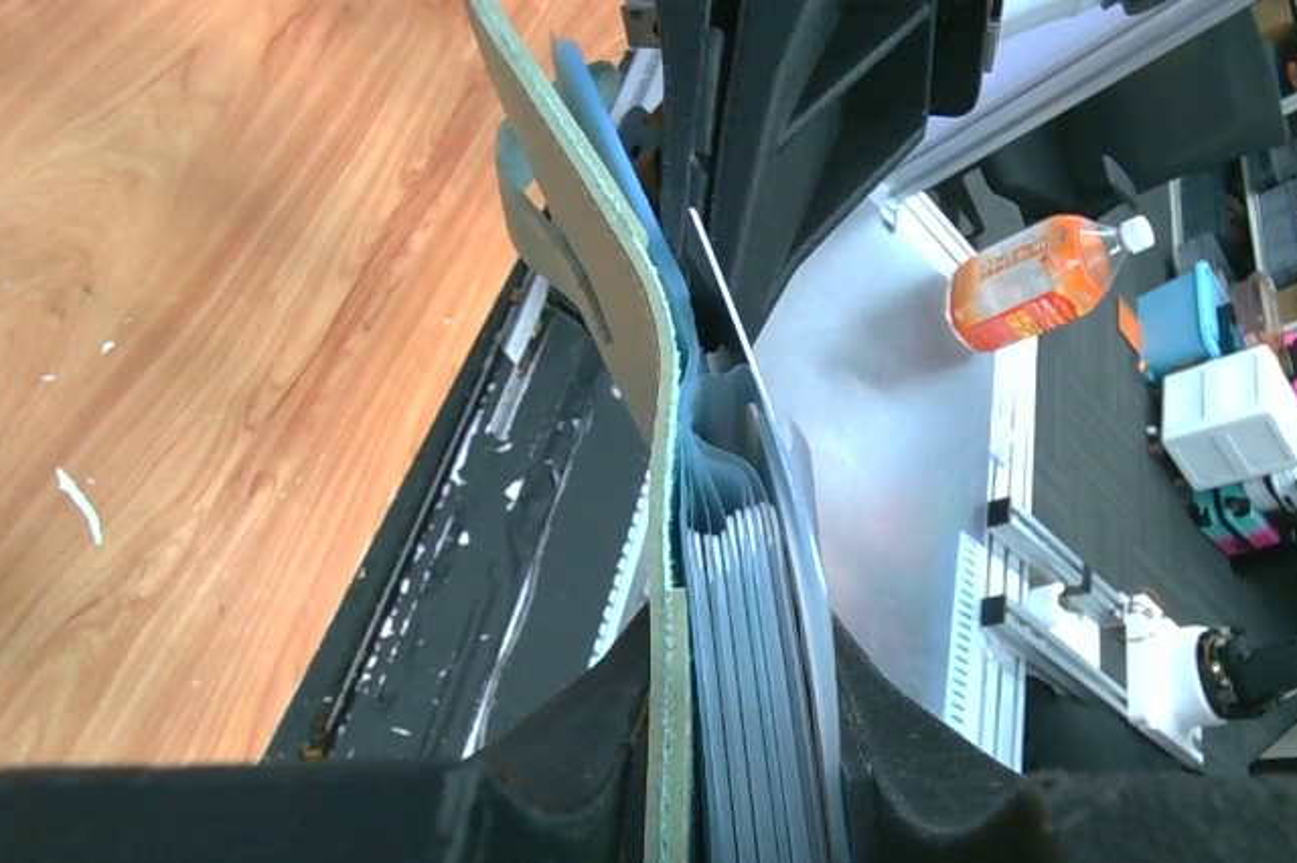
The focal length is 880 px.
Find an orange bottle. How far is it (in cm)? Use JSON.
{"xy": [1030, 284], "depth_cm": 85.1}
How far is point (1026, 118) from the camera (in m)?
0.804
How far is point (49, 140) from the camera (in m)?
0.377
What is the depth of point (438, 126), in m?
0.524
